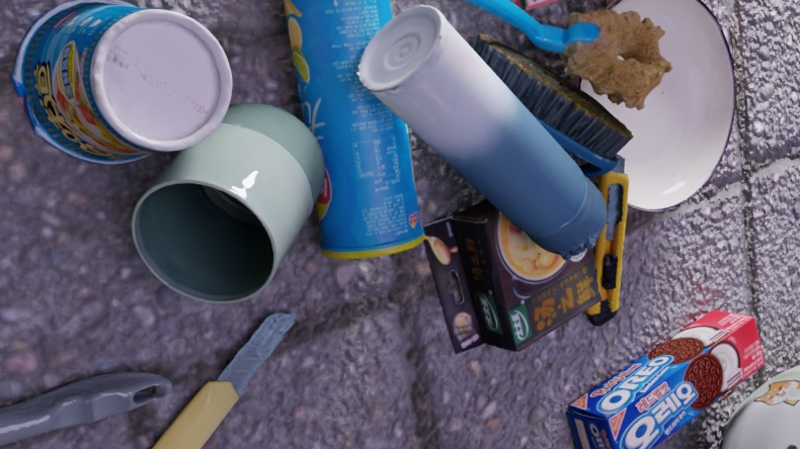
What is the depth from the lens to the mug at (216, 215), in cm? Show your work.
Opposite edges: (302, 122), (162, 282)
Real size parallel to the image plane ≈ 12.7 cm
Apparent size = √((302 - 162)² + (282 - 122)²) = 213 px
Focal length ≈ 930 px
Depth = focal length · real size / apparent size = 930 · 12.7 / 213 = 55.5 cm
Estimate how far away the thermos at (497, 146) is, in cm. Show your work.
Opposite edges: (381, 27), (595, 241)
Real size parallel to the image plane ≈ 20.3 cm
Apparent size = √((595 - 381)² + (241 - 27)²) = 303 px
Depth = focal length · real size / apparent size = 930 · 20.3 / 303 = 62.3 cm
